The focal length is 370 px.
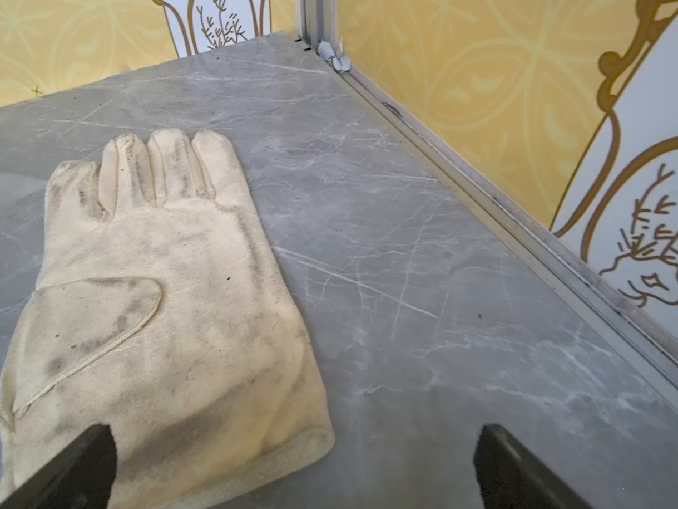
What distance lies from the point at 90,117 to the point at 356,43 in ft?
0.973

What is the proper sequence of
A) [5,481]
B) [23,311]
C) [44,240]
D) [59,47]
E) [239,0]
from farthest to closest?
[239,0] → [59,47] → [44,240] → [23,311] → [5,481]

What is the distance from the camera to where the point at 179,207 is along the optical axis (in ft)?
0.799

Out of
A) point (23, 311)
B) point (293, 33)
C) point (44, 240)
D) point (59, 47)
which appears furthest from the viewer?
point (293, 33)

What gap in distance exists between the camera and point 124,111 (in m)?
0.343

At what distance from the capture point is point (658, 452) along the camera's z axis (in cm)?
18.0

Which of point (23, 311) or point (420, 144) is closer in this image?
point (23, 311)

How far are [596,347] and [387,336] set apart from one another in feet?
0.347

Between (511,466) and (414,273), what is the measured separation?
0.146 metres

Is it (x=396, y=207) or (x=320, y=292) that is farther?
(x=396, y=207)

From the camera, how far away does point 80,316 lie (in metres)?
0.186

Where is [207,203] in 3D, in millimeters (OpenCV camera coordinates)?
(-91, -33, 245)

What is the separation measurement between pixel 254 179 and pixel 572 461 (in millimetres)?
230

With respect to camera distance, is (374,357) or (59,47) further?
(59,47)

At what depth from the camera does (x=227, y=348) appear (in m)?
0.180

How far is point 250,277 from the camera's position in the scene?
8.21 inches

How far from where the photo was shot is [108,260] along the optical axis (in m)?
0.212

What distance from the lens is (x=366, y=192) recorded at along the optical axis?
272 mm

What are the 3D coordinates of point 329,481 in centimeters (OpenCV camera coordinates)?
(-0.5, 8.4, 15.7)

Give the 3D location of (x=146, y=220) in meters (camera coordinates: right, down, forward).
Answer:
(-0.130, -0.021, 0.234)

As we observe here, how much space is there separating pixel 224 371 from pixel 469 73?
282 mm

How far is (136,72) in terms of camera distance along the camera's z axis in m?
0.398

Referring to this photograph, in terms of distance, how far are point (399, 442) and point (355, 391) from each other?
1.01 inches
